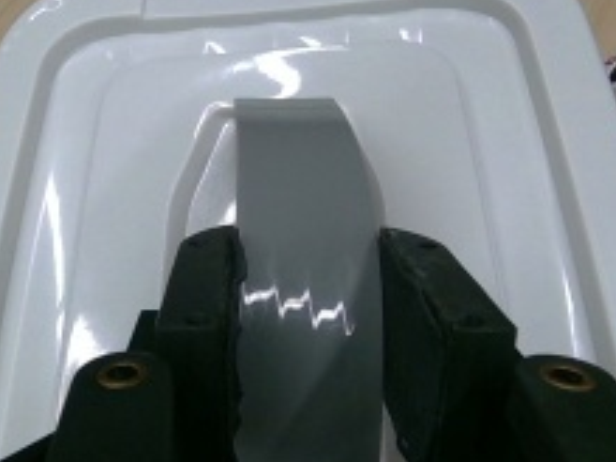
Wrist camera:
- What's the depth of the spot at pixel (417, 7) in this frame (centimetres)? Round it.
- About 19 cm from the camera.
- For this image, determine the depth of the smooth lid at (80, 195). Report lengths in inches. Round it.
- I'd say 7 in.
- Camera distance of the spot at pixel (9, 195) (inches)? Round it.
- Close to 6 in.
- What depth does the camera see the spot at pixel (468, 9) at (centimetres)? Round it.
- Close to 19 cm.
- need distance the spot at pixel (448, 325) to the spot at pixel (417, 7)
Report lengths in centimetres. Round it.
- approx 14 cm
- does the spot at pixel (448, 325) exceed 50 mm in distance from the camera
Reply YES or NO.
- YES
